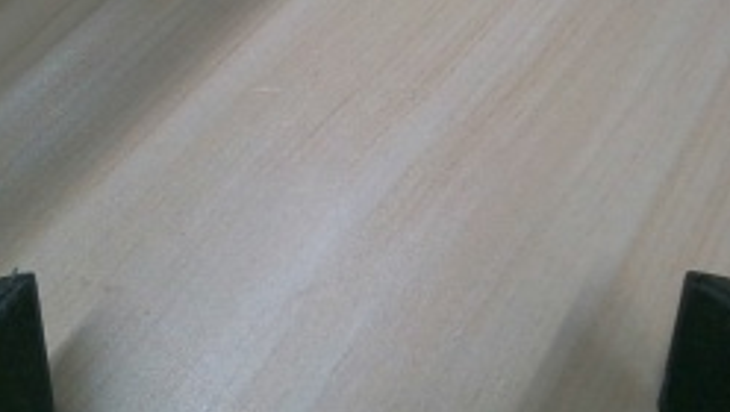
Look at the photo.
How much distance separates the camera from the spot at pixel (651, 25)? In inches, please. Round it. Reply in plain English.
The spot at pixel (651, 25) is at a depth of 6 inches.
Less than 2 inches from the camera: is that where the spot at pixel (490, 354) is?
no
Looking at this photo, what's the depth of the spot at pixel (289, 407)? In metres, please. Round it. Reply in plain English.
The distance between the lens and the spot at pixel (289, 407) is 0.09 metres.
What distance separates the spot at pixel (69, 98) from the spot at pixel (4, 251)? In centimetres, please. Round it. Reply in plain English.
Taking depth into account, the spot at pixel (69, 98) and the spot at pixel (4, 251) are 3 centimetres apart.
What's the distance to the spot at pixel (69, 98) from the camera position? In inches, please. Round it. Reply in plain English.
The spot at pixel (69, 98) appears at a camera distance of 5 inches.
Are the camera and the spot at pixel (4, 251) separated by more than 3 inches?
yes
